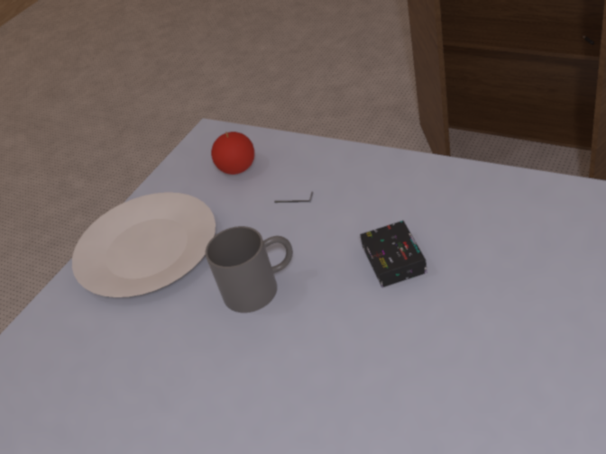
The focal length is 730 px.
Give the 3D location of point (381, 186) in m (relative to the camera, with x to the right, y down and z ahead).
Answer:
(0.126, -0.064, 1.172)

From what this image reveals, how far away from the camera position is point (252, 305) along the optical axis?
102.1cm

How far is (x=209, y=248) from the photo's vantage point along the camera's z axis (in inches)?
39.82

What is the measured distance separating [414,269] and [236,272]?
0.799 feet

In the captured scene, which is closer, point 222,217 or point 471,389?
point 471,389

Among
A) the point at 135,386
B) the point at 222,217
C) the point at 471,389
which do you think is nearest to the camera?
the point at 471,389

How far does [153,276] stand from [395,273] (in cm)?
36.9

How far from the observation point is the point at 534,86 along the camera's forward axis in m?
2.381

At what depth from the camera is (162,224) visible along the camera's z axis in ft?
3.943

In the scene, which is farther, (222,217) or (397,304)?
(222,217)

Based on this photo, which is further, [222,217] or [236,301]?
[222,217]

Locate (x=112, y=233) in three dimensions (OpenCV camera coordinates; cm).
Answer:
(-31.4, 1.1, 120.4)

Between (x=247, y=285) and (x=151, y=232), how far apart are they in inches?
10.67

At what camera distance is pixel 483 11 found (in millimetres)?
2292

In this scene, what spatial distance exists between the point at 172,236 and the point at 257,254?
24.8cm

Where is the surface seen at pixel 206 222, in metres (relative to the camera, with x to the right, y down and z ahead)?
(-0.155, -0.008, 1.168)

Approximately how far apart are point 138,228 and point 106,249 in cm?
6.2

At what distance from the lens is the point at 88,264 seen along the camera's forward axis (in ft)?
3.780

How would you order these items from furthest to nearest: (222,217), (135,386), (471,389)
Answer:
(222,217) > (135,386) > (471,389)

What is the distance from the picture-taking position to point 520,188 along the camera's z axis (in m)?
1.107

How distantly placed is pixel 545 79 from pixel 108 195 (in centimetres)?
151.4

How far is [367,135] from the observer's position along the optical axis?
252.4 centimetres

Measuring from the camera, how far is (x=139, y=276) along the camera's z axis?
1122 mm
